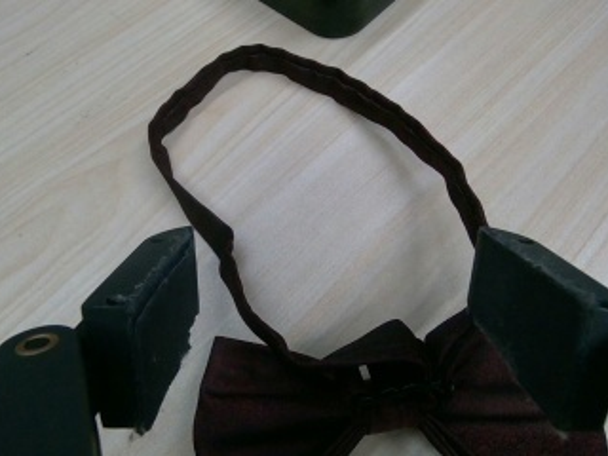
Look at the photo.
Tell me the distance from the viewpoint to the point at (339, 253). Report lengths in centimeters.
That's 16.1 cm.

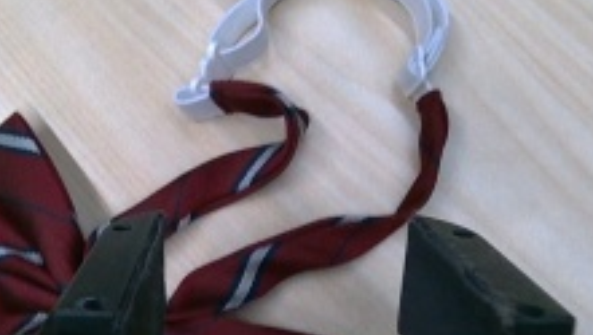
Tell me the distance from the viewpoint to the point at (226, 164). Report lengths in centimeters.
That's 17.2 cm.

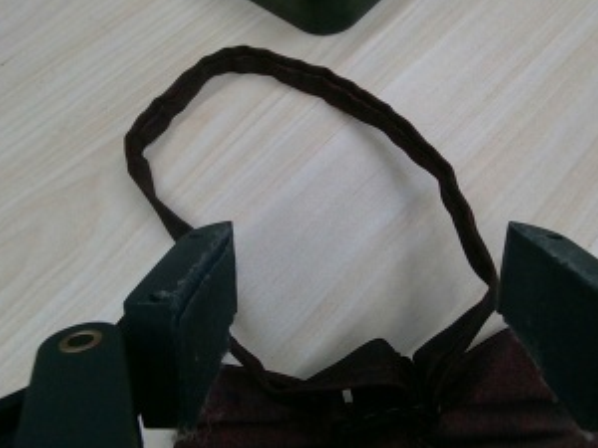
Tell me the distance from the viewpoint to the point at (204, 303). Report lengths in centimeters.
That's 8.4 cm.

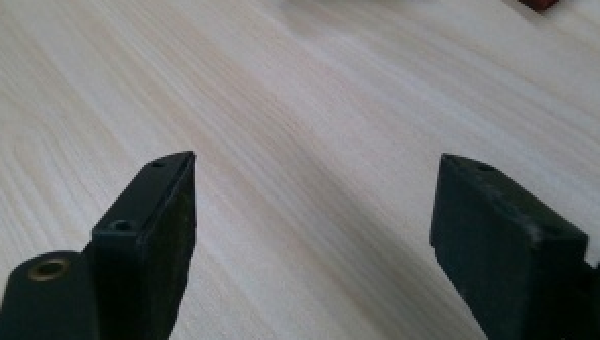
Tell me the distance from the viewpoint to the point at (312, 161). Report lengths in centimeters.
That's 16.2 cm.

